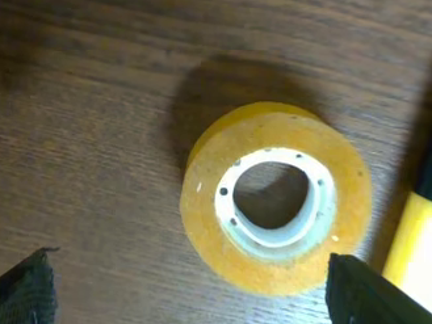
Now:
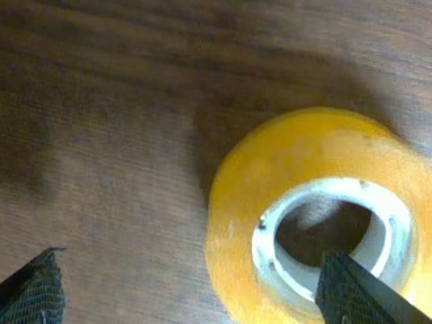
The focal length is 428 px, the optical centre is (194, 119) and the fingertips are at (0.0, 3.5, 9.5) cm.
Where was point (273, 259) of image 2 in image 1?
[233, 217]
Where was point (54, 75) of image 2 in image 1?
[65, 81]
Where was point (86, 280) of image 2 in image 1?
[85, 242]
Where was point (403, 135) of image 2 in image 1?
[330, 122]
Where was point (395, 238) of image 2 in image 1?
[322, 194]
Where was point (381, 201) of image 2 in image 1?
[310, 167]
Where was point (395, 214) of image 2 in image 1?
[322, 177]
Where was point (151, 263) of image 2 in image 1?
[140, 229]
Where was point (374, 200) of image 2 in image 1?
[305, 166]
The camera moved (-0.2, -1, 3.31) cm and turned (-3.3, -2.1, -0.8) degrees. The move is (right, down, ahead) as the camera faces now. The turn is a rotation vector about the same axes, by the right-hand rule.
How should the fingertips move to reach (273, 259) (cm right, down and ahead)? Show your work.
Match in image 1: (233, 217)
Lens distortion: small
With the camera's turn undone = (233, 217) rotated by (3.3, 2.1, 0.8) degrees = (247, 192)
Shift in y = 192 - 259 = -67 px
Pixels from centre = 192 - 119 = 73 px
Depth = (focal length * move down - pixels from centre * move ahead) / shift = (428 * (-1) - 73 * 3.31) / (-67) = (-428 - 241.63) / (-67) = -669.63 / (-67) = 10.0 cm
Right of the camera = (x - centre x) * depth / focal length = (273 - 194) * 10.0 / 428 = 1.8 cm
Down from the camera = (y - centre y) * depth / focal length = (259 - 119) * 10.0 / 428 = 3.3 cm
From the fingertips = (right, down, depth) - fingertips = (1.8, 3.3, 10.0) - (0.0, 3.5, 9.5) = (1.8, -0.2, 0.5) cm
Between the fingers? maybe
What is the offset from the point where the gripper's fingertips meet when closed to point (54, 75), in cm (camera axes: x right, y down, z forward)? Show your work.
Match in image 1: (65, 81)
Lens distortion: small
With the camera's turn undone = (65, 81) rotated by (3.3, 2.1, 0.8) degrees = (82, 55)
Shift in x = 82 - 54 = 28 px
Pixels from centre = 82 - 194 = -112 px
Depth = (focal length * move right - pixels from centre * move ahead) / shift = (428 * (-0.2) - (-112) * 3.31) / 28 = (-85.6 - (-370.72)) / 28 = 285.12 / 28 = 10.2 cm
Right of the camera = (x - centre x) * depth / focal length = (54 - 194) * 10.2 / 428 = -3.3 cm
Down from the camera = (y - centre y) * depth / focal length = (75 - 119) * 10.2 / 428 = -1.0 cm
From the fingertips = (right, down, depth) - fingertips = (-3.3, -1.0, 10.2) - (0.0, 3.5, 9.5) = (-3.3, -4.5, 0.7) cm
Between the fingers? no
